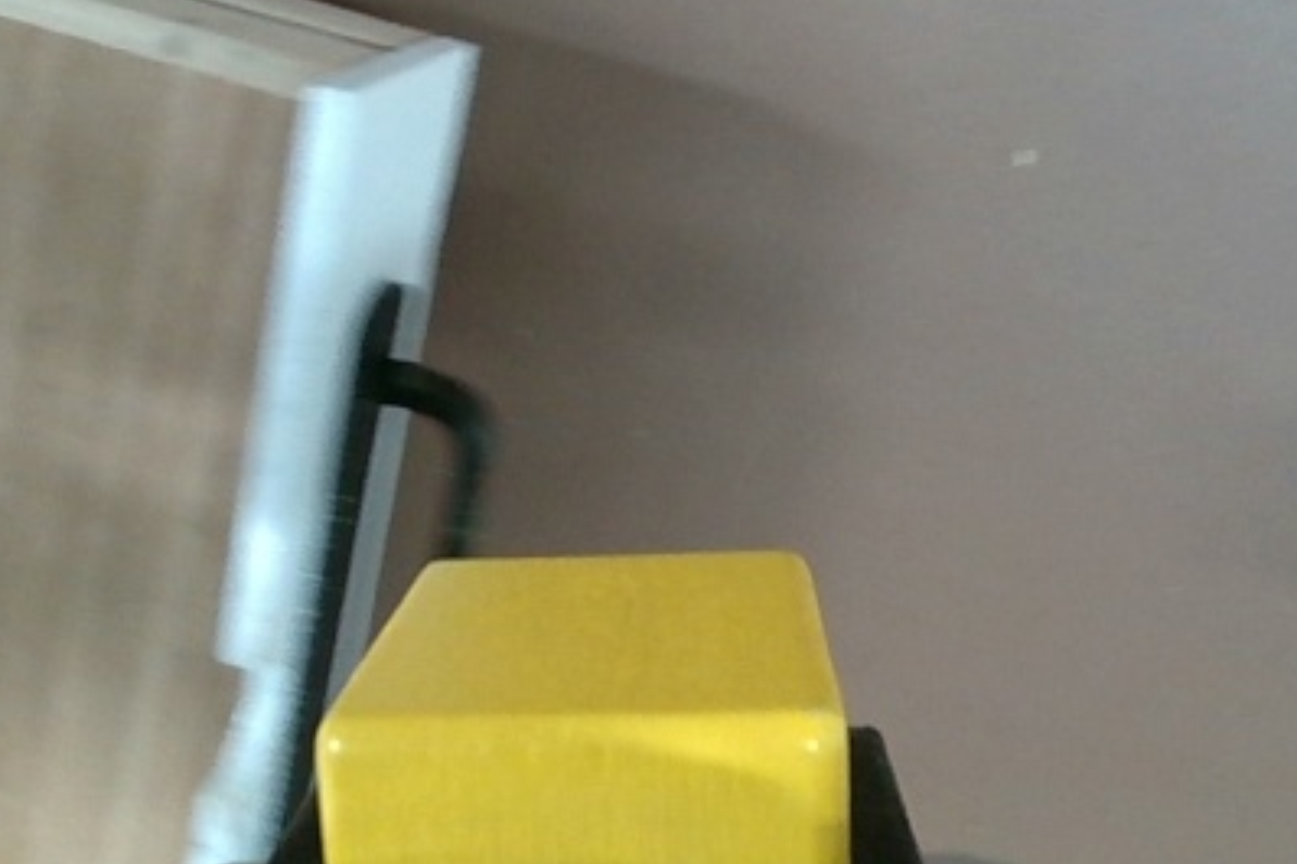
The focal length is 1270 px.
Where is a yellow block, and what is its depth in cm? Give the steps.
Pixel: (581, 761)
Opposite edges: (324, 829), (845, 829)
Size in the image = 845 - 324 = 521 px
Physical size ≈ 4.9 cm
Depth = focal length × physical size / size in the image = 1270 × 4.9 / 521 = 11.9 cm
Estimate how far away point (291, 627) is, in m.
0.296
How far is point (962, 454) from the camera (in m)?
0.447
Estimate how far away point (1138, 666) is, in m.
0.460
